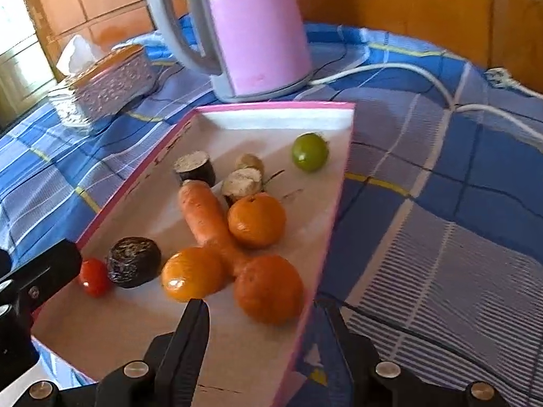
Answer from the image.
Question: Given the dark round fruit located at (135, 257), is the tray located at (245, 382) left or right of it in the image?
Answer: Right.

Question: Does the orange located at (254, 218) measure under 6 centimeters across? Answer yes or no.
Answer: Yes.

Question: Taking the dark round fruit located at (135, 257) as the fixed target, in which direction, right or left, must the blue checked cloth located at (530, 269) travel within the frame?
Answer: Left.

Question: On the image's horizontal axis, does the dark round fruit located at (135, 257) fall left or right of the orange located at (254, 218)?
Answer: Left.

Question: If the tray located at (245, 382) were slid to the dark round fruit located at (135, 257), which way would it move in the image, down or up?
Answer: Up.

Question: For moving the orange located at (254, 218) to the tray located at (245, 382), state the direction in the image: up or down.
Answer: Down.

Question: To get to the tray located at (245, 382), does the blue checked cloth located at (530, 269) need to travel up or down in the frame?
Answer: Down.

